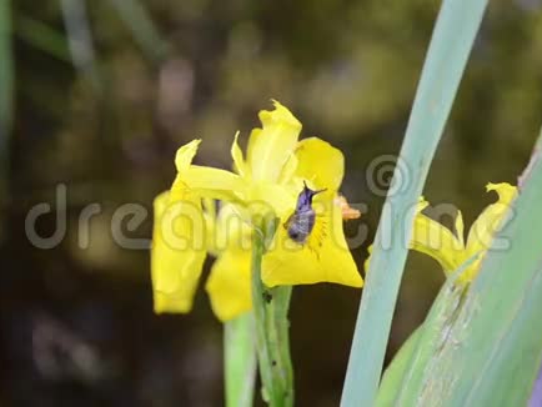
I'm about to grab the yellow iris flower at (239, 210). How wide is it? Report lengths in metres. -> 0.07 metres
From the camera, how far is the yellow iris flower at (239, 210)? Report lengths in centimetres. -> 41 centimetres
